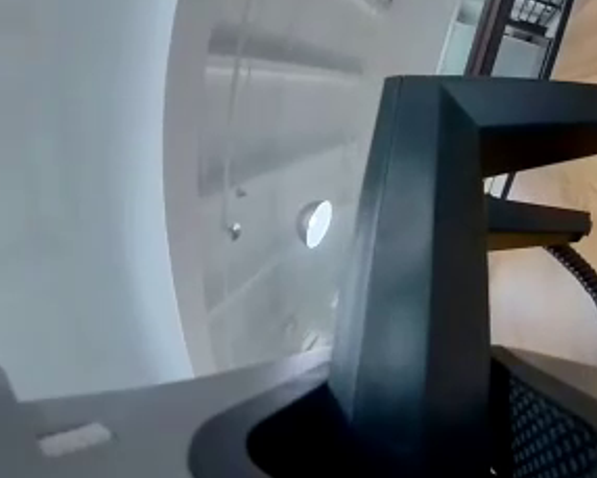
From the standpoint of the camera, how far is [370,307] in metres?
0.09

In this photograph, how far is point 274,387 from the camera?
0.282 ft

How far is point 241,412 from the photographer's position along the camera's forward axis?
7.8cm

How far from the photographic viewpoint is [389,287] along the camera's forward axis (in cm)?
8.6

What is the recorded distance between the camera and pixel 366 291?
0.291ft

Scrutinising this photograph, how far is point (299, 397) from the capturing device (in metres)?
0.08

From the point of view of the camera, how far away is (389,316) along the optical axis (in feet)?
0.28

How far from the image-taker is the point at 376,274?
88 millimetres
